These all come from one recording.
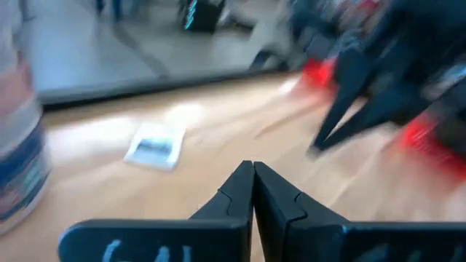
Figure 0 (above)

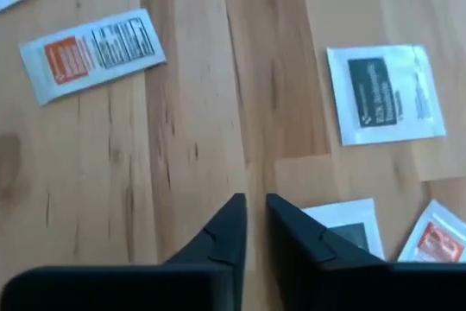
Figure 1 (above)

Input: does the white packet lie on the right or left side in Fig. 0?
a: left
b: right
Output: a
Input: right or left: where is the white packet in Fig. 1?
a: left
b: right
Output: a
